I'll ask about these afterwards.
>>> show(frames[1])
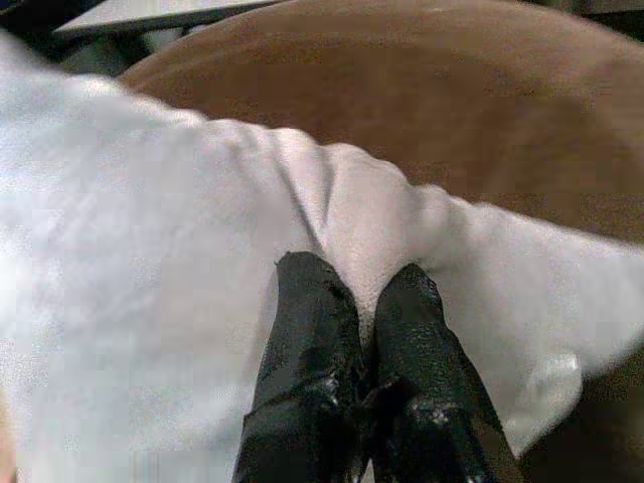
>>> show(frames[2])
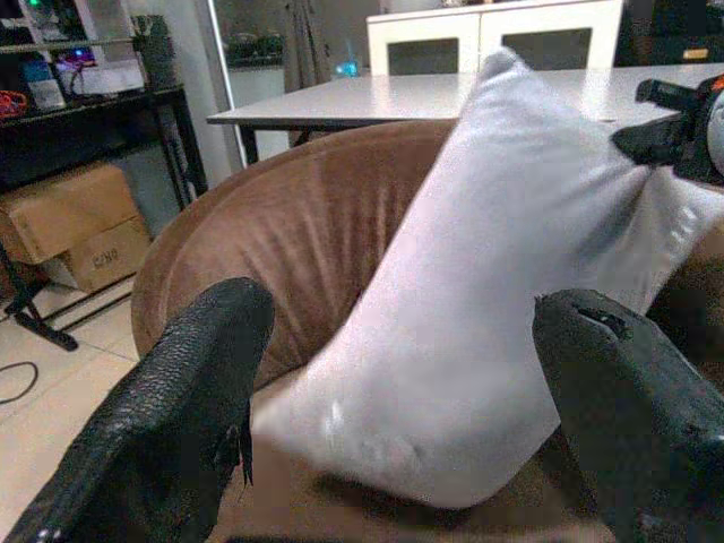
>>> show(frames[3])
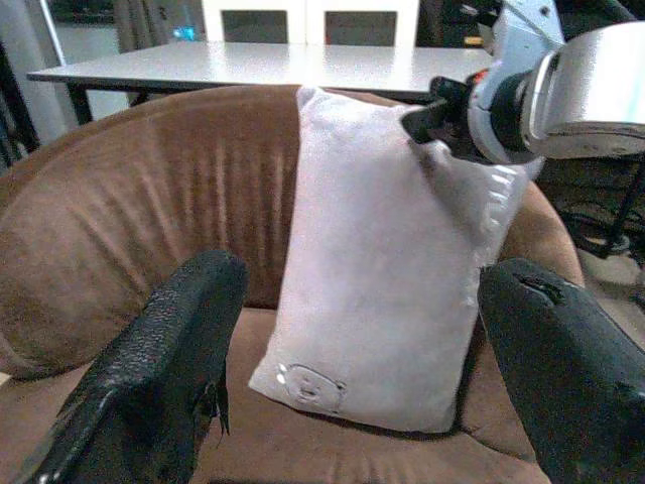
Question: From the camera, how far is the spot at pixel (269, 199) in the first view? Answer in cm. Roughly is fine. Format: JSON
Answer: {"answer_cm": 11}

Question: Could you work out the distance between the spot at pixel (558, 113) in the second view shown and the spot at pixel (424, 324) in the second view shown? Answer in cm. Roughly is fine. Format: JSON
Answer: {"answer_cm": 20}

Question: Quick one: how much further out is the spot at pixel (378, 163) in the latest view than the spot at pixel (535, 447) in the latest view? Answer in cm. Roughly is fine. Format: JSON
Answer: {"answer_cm": 36}

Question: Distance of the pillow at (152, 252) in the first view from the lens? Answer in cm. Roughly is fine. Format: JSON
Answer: {"answer_cm": 10}

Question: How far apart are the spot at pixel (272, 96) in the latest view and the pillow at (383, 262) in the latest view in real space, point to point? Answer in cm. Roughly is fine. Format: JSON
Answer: {"answer_cm": 40}

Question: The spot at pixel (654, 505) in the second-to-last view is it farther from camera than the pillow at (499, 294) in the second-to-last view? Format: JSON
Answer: {"answer": false}

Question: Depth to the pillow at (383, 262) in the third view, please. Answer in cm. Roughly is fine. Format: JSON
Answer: {"answer_cm": 46}

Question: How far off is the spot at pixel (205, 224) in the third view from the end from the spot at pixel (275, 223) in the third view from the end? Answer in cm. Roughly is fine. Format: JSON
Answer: {"answer_cm": 2}

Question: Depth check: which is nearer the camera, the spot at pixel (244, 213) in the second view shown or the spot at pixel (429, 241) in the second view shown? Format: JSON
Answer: {"answer": "spot at pixel (429, 241) in the second view shown"}

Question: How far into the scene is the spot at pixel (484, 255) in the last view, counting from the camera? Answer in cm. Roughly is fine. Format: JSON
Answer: {"answer_cm": 45}

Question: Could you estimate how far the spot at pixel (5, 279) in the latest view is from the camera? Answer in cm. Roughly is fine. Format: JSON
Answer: {"answer_cm": 54}

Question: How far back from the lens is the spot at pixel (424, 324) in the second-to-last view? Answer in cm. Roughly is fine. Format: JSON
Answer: {"answer_cm": 38}

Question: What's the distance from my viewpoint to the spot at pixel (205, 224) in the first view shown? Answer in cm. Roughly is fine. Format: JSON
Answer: {"answer_cm": 11}

